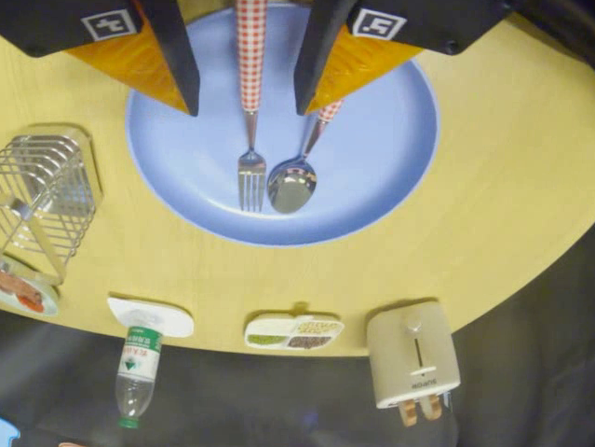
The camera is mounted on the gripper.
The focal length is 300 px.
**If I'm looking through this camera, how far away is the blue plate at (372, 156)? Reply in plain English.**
That's 22.7 cm.

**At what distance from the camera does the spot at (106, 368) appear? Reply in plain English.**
53.2 cm or so.

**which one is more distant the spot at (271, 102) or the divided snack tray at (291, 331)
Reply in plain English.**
The divided snack tray at (291, 331), it's more distant.

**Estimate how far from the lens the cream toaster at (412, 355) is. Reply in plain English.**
It's 38.3 cm away.

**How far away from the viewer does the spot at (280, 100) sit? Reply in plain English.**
Roughly 18.7 cm.

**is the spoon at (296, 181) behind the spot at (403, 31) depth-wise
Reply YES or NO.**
YES

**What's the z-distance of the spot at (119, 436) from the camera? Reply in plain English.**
The spot at (119, 436) sits about 42.0 cm away.

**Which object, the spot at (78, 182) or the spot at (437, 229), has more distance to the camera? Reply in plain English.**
I think the spot at (437, 229).

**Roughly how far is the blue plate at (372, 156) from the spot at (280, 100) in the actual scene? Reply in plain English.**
Around 8.6 cm, point to point.

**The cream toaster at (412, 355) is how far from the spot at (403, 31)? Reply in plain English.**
~44.0 cm

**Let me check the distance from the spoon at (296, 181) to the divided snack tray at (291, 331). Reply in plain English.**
Straight line: 33.9 cm.

